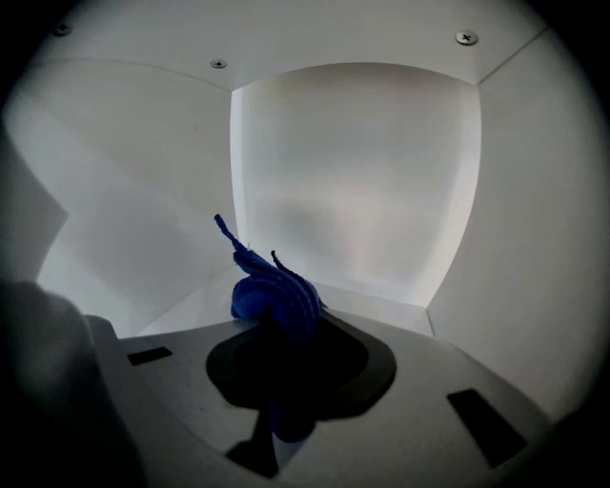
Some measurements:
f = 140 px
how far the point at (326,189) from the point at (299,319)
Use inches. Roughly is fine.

around 5 in

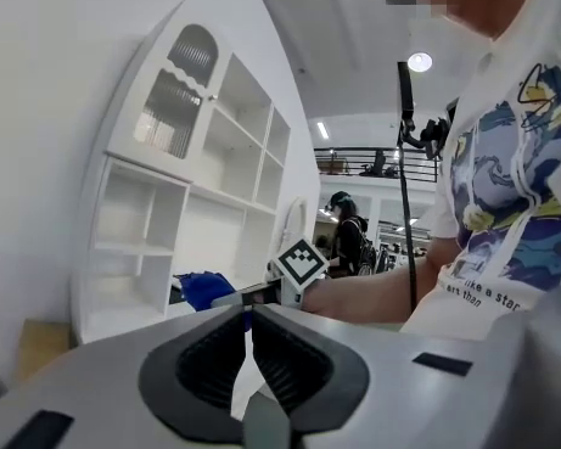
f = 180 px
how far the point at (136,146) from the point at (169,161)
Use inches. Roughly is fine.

around 4 in

